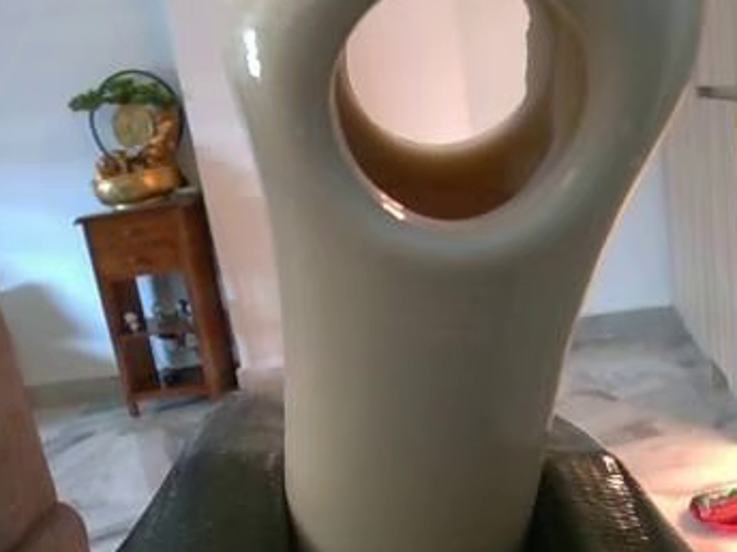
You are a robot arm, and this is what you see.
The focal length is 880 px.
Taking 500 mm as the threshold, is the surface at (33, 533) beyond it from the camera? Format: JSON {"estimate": true}
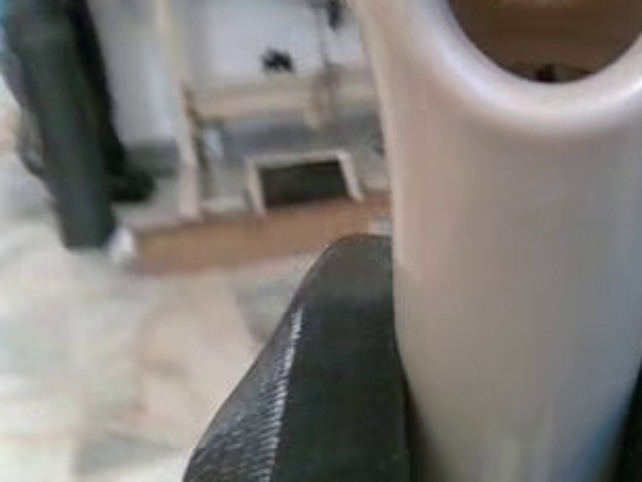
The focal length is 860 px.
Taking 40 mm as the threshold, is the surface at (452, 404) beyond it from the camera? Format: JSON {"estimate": true}
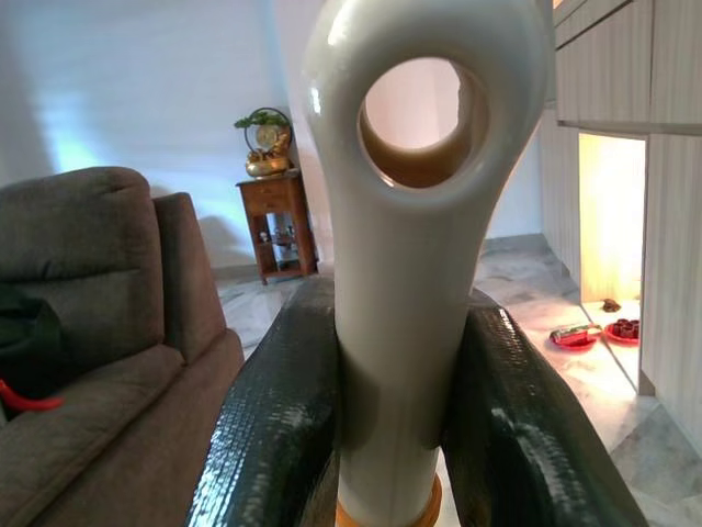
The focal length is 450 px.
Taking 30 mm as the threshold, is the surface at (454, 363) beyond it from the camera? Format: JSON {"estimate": true}
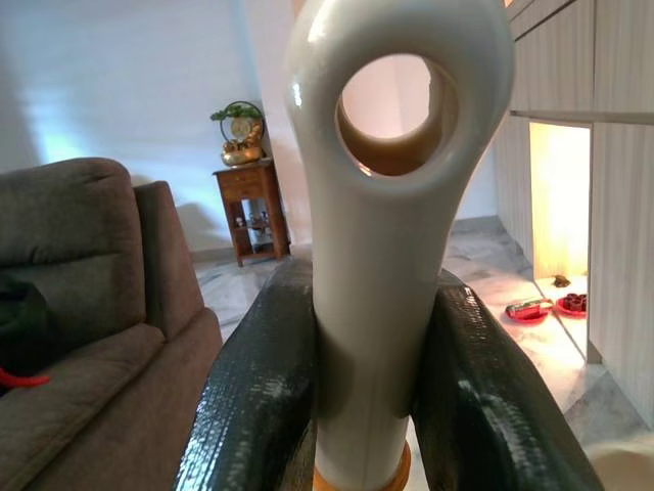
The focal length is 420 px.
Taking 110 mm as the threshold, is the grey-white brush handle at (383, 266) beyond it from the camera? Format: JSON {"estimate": false}
